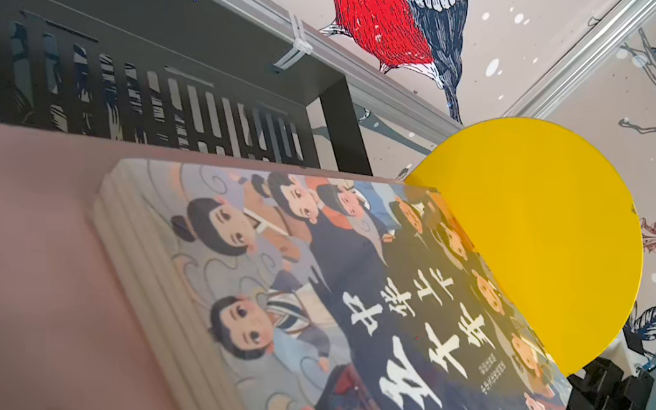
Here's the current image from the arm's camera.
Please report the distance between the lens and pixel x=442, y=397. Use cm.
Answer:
approx. 16.4 centimetres
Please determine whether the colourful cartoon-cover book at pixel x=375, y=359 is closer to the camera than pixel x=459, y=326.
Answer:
yes
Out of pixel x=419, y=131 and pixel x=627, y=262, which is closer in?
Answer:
pixel x=627, y=262
